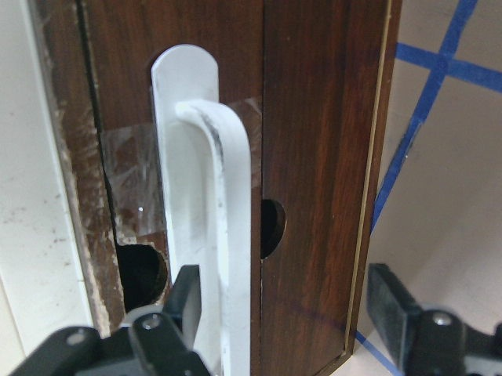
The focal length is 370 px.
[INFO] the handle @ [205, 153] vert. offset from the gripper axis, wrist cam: Up 0.054 metres
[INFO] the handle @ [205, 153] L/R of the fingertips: Left
